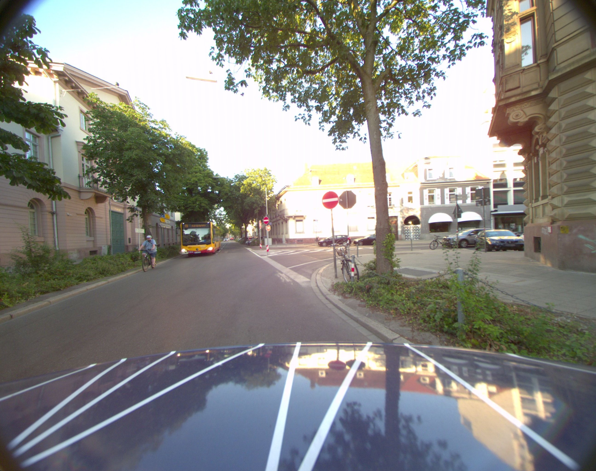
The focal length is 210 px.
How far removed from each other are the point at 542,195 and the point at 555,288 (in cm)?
405

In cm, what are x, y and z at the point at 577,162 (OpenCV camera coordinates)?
(688, -186, 518)

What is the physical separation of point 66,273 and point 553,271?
55.0 ft

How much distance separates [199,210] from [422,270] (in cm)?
3130

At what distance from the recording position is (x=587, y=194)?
16.6 feet

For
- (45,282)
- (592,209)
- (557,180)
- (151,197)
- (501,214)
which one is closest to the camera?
(592,209)

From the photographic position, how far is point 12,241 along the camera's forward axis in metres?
11.6

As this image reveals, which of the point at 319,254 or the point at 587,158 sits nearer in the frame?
the point at 587,158

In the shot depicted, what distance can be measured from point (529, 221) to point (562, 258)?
11.3ft

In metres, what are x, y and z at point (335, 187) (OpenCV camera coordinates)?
(5.45, -7.40, 31.05)

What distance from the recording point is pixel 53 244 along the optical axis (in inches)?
560

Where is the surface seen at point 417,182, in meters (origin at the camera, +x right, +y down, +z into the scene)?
(17.13, -7.96, 30.36)

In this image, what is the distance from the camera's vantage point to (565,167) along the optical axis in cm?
533

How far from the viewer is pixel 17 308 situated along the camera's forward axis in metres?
5.29

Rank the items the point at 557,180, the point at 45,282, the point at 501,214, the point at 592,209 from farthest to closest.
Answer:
the point at 501,214 > the point at 45,282 > the point at 557,180 > the point at 592,209

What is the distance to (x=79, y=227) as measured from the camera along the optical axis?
15.9m

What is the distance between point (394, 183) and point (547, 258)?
27396 mm

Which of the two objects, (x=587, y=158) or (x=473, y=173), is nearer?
(x=587, y=158)

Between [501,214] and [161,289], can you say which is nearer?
[161,289]

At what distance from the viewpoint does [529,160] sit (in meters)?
7.72

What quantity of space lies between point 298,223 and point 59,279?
1042 inches

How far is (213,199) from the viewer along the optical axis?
3173 centimetres

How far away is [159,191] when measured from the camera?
17.0 metres
